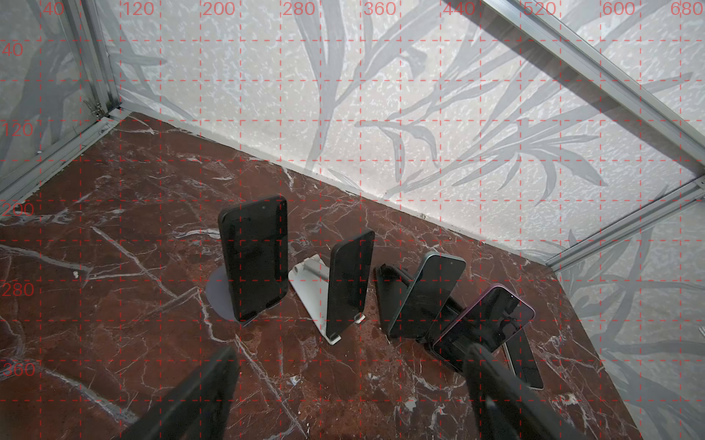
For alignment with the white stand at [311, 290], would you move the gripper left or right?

Left.

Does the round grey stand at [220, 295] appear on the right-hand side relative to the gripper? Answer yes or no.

No.

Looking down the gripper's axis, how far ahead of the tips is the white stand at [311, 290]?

Approximately 0.231 m.

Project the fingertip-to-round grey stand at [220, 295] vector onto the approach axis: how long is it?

Approximately 0.197 m.

